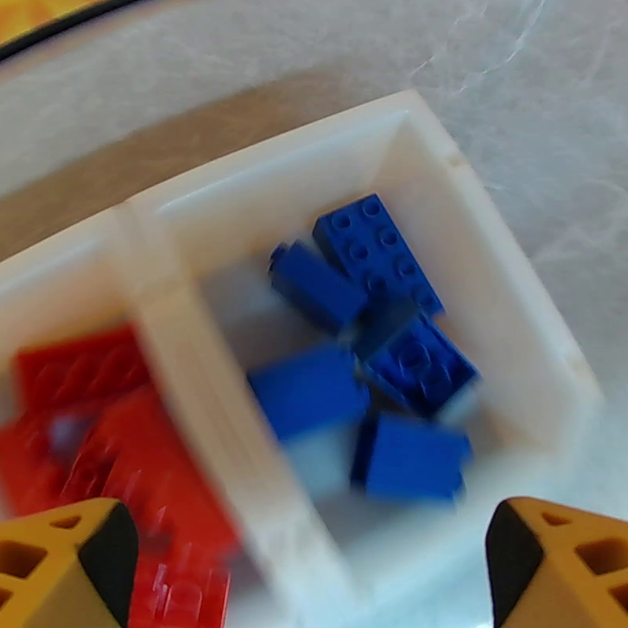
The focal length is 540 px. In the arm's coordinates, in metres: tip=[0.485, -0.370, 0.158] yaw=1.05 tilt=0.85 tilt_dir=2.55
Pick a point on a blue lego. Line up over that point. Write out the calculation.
Blue lego: pixel (306, 392)
Going straight down, the gripper lands at: (255, 487)
Error right in the picture ≈ 0.022 m
Error up in the picture ≈ 0.034 m
Picture right, in the arm's axes = (cos(yaw), sin(yaw)) = (cos(1.05), sin(1.05)) = (0.498, 0.867)
Picture up, in the arm's axes = (-sin(yaw), cos(yaw)) = (-0.867, 0.498)
Move = error right * picture right + error up * picture up = 0.022 * (0.498, 0.867) + 0.034 * (-0.867, 0.498) = (-0.019, 0.036) m
Target = tip + move = (0.485, -0.370) + (-0.019, 0.036) = (0.466, -0.334) m
Distance to move = sqrt((-0.019)^2 + 0.036^2) = 0.041 m
Lined up before the move (within 0.02 m)? 0.041 >= 0.02, so no
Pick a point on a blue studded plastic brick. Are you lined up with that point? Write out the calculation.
Blue studded plastic brick: pixel (359, 238)
Going straight down, the gripper lands at: (255, 487)
Error right in the picture ≈ 0.049 m
Error up in the picture ≈ 0.104 m
Picture right, in the arm's axes = (cos(yaw), sin(yaw)) = (cos(1.05), sin(1.05)) = (0.498, 0.867)
Picture up, in the arm's axes = (-sin(yaw), cos(yaw)) = (-0.867, 0.498)
Move = error right * picture right + error up * picture up = 0.049 * (0.498, 0.867) + 0.104 * (-0.867, 0.498) = (-0.066, 0.094) m
Target = tip + move = (0.485, -0.370) + (-0.066, 0.094) = (0.419, -0.276) m
Distance to move = sqrt((-0.066)^2 + 0.094^2) = 0.115 m
Lined up (within 0.02 m)? 0.115 >= 0.02, so no
